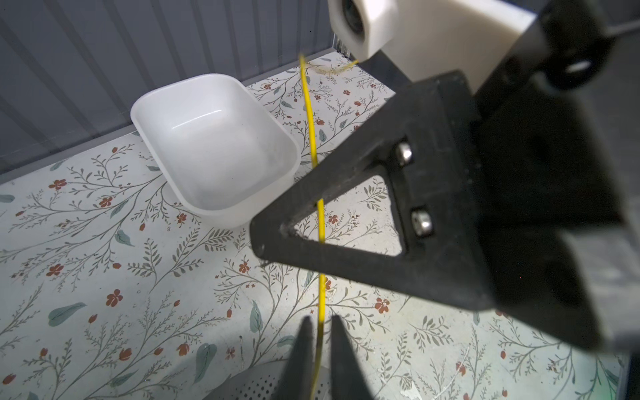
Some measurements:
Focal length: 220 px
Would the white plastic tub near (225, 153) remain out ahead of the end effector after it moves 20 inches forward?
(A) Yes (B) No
B

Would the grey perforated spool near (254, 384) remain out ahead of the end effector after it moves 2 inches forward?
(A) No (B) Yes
A

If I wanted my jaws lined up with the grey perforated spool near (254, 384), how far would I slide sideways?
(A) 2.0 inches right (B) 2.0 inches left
B

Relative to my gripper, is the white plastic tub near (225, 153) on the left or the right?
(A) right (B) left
B

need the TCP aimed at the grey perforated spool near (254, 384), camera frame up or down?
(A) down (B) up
A

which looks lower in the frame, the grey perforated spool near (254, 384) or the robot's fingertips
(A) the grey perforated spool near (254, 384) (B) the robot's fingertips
A

